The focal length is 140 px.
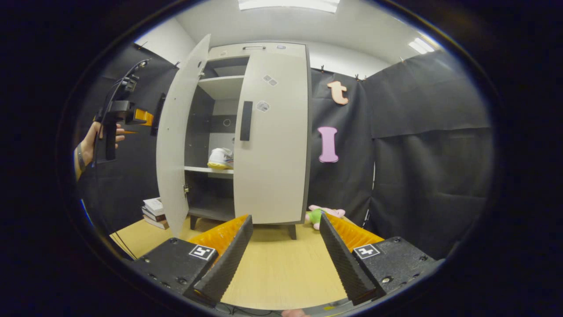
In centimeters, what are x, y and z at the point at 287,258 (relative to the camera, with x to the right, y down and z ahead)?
(1.8, 39.6, 39.8)

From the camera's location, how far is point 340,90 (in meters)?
1.05

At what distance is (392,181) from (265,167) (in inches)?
40.47

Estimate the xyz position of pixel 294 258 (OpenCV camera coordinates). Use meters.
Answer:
(0.040, 0.397, 0.398)

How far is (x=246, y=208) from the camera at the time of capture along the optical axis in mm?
446

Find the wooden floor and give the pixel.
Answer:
(281, 273)

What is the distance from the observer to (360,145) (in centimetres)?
106.4

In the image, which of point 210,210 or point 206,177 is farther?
point 206,177

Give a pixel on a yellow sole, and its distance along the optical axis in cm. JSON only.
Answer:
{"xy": [217, 166], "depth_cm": 44.9}

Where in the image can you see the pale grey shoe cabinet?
(257, 48)

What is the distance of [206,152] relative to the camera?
70.8 cm

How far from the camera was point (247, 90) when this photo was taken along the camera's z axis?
418 millimetres

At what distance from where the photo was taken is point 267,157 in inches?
18.25

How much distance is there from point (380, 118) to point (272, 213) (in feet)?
3.83

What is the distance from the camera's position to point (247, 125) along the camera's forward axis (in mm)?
416

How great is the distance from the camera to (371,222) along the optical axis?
103.8 centimetres

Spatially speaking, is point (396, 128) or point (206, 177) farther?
point (396, 128)

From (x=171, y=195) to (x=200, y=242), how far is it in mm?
399

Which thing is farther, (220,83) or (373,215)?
(373,215)

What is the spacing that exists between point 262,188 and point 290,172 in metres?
0.12
